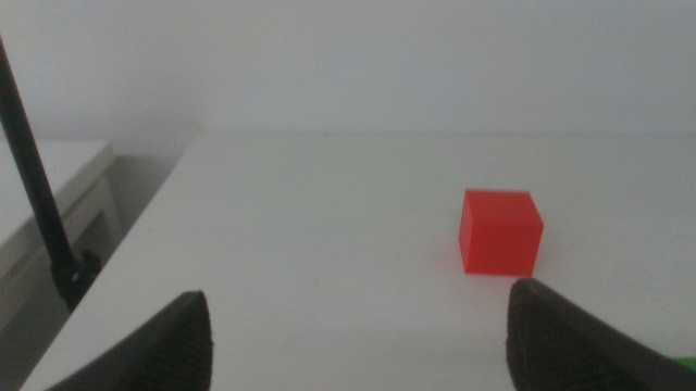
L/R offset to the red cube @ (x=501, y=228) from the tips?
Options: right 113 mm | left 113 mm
right 113 mm
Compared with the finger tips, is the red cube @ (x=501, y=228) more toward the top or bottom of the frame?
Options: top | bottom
top
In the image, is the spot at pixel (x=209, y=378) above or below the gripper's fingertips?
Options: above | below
below
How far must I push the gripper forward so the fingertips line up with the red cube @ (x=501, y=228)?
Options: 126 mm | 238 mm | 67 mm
238 mm
